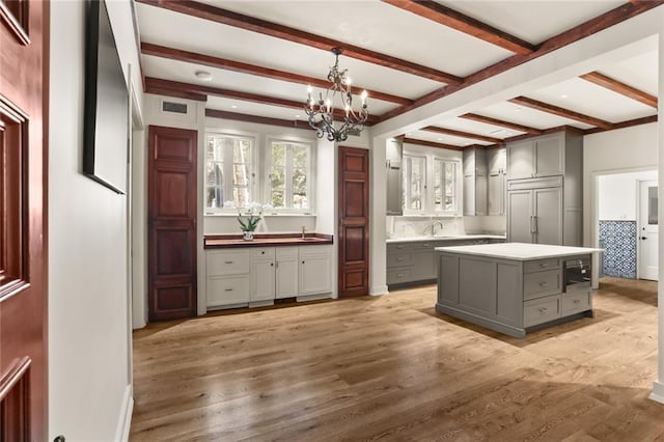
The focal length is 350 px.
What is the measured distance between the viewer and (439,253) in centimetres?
470

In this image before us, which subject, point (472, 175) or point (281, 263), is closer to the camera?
point (281, 263)

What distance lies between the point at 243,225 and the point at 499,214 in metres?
5.23

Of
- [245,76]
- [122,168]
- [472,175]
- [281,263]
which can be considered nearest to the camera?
[122,168]

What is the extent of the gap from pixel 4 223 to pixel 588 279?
5.29m

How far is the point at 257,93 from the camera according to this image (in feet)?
14.7

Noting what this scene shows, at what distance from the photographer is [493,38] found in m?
2.97

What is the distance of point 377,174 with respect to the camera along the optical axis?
5707 millimetres

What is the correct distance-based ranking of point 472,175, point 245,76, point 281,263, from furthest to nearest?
point 472,175, point 281,263, point 245,76

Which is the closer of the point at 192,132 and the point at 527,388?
the point at 527,388

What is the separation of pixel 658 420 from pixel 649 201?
6.37m

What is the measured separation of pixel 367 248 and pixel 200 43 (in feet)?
12.1

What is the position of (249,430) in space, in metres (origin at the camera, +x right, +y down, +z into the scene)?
(-0.49, 1.25, 2.11)

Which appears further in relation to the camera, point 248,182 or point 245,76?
point 248,182

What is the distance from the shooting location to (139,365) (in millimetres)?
2961

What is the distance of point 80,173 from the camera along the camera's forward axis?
3.51ft

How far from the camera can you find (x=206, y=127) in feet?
16.5

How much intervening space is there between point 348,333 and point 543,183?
4744mm

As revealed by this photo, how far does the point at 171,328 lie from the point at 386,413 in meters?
2.70

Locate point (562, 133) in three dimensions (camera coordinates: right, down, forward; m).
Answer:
(3.90, -1.48, 5.97)

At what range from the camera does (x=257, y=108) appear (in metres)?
4.96

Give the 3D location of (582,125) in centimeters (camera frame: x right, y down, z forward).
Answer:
(422, -162, 595)

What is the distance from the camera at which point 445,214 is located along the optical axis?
755cm
